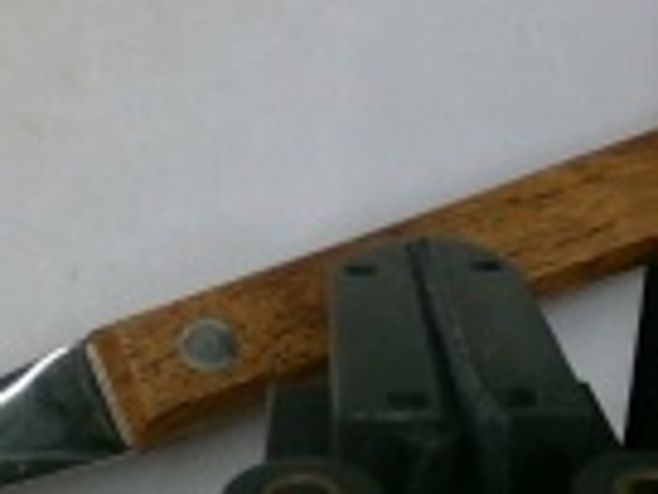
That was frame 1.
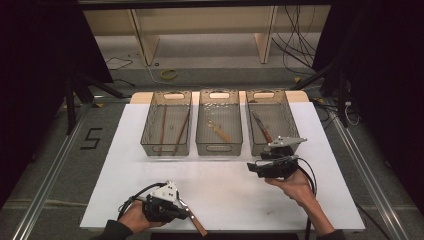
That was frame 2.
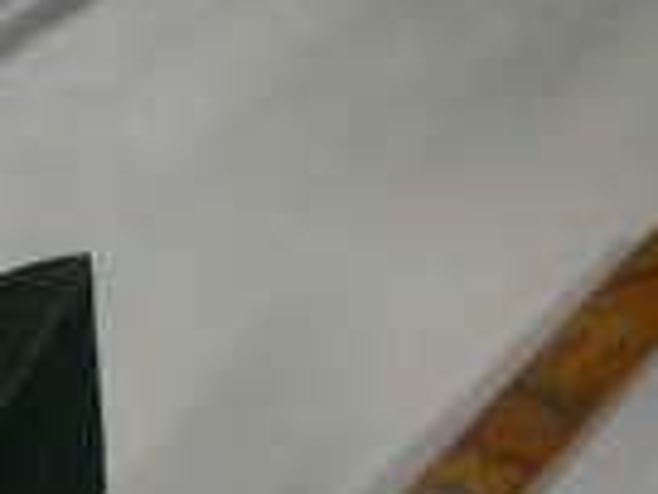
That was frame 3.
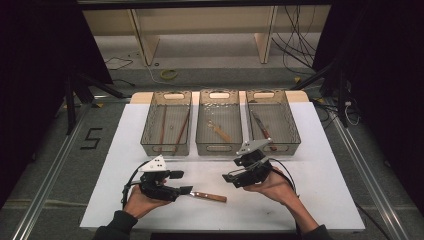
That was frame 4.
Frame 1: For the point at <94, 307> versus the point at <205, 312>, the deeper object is the point at <94, 307>.
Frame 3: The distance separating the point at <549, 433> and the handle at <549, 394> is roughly 0.3 in.
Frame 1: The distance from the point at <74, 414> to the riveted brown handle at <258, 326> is 1.1 in.
